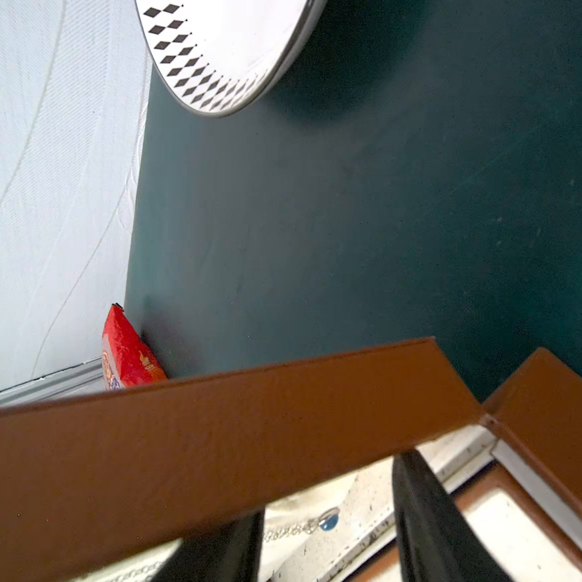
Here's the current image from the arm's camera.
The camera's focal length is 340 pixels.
I want to point straight at the patterned plate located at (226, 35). In my camera view, up or down?
A. up B. down
Answer: A
Advance the TCP 35 cm along its approach direction: would it remain short of the patterned plate?
A. Yes B. No
Answer: B
Tell me which way, left or right, the TCP should go for the patterned plate.
A. left B. right
Answer: A
